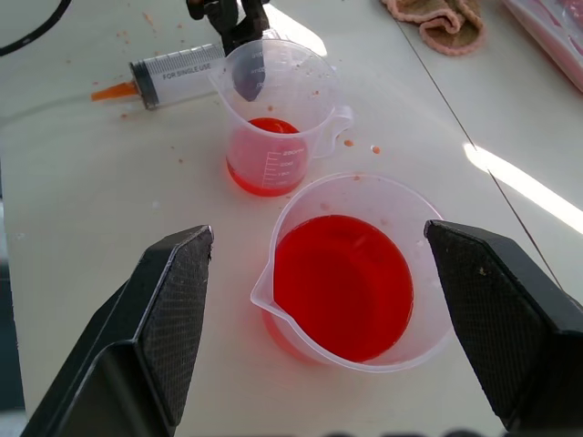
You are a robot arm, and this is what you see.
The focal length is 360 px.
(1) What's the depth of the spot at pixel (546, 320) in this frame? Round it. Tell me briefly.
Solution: Estimated at 6 centimetres.
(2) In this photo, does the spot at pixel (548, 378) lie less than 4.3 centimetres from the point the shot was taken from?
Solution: No
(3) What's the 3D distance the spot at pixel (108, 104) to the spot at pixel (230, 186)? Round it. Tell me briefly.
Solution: Best guess: 12 centimetres.
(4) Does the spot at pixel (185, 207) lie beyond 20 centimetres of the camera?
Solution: Yes
